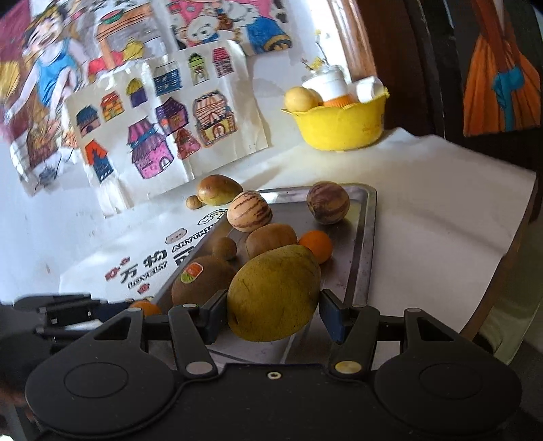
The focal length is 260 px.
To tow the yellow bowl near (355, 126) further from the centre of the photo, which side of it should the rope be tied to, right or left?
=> right
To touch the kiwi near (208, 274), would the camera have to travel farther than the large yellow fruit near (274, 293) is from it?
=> yes
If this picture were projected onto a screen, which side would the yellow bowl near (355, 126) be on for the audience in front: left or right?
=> right
